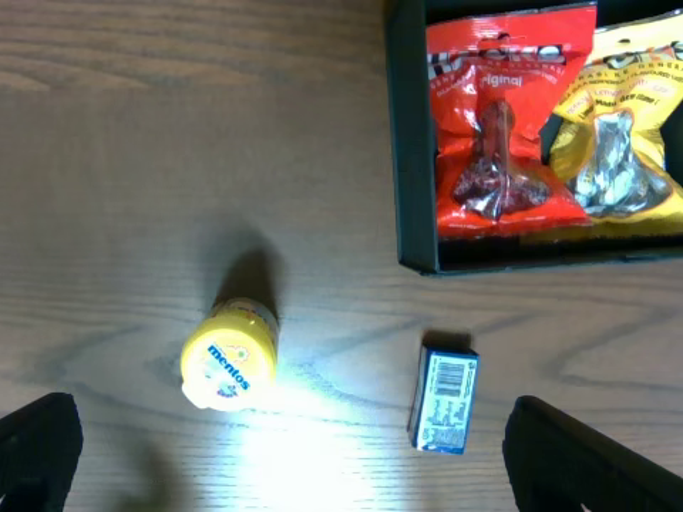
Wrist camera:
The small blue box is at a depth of 33.7 centimeters.
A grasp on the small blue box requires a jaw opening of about 4.2 centimeters.
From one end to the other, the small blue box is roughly 7.6 centimeters.
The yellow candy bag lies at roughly 28.9 centimeters from the camera.
